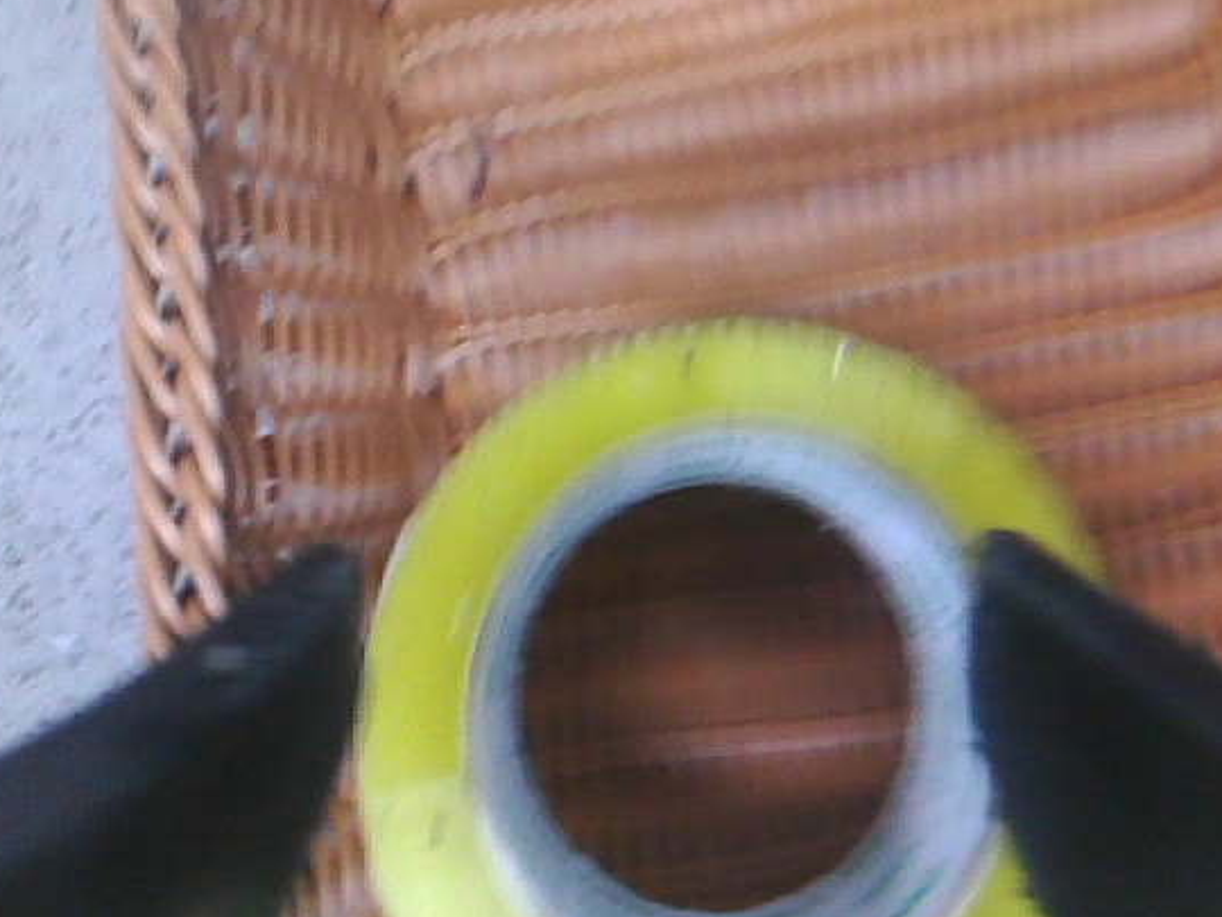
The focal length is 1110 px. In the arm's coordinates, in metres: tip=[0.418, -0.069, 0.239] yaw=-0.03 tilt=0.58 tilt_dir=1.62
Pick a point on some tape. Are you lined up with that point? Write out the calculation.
Tape: pixel (677, 388)
Going straight down, the gripper lands at: (660, 639)
Error right in the image ≈ 0.002 m
Error up in the image ≈ 0.041 m
Image right, in the arm's axes = (cos(yaw), sin(yaw)) = (cos(-0.03), sin(-0.03)) = (1.000, -0.030)
Image up, in the arm's axes = (-sin(yaw), cos(yaw)) = (0.030, 1.000)
Move = error right · image right + error up · image up = 0.002 · (1.000, -0.030) + 0.041 · (0.030, 1.000) = (0.003, 0.041) m
New position = tip + move = (0.418, -0.069) + (0.003, 0.041) = (0.421, -0.028) m
Length of the move = √(0.003² + 0.041²) = 0.041 m
Lined up (within 0.02 m)? 0.041 ≥ 0.02, so no
